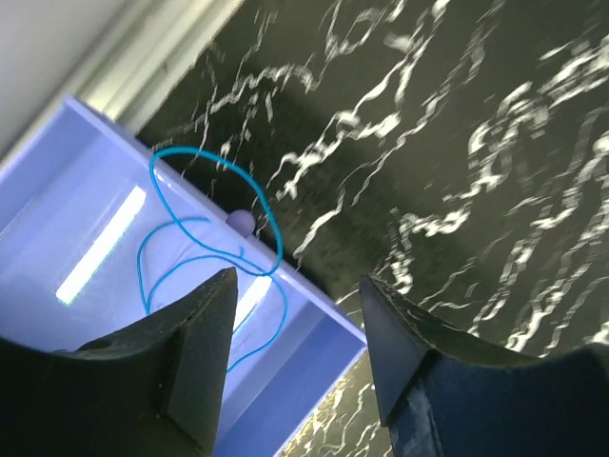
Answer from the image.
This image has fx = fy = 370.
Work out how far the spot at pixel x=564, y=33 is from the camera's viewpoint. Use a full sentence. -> The spot at pixel x=564, y=33 appears at a camera distance of 330 mm.
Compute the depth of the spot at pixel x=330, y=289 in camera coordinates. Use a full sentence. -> The scene depth at the spot at pixel x=330, y=289 is 313 mm.
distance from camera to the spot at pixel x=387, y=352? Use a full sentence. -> Looking through the camera, the spot at pixel x=387, y=352 is about 107 mm away.
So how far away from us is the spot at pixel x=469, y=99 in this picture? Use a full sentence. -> The camera sees the spot at pixel x=469, y=99 at a depth of 316 mm.
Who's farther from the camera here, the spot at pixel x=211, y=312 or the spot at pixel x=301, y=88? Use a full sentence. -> Between the spot at pixel x=211, y=312 and the spot at pixel x=301, y=88, the more distant from the lens is the spot at pixel x=301, y=88.
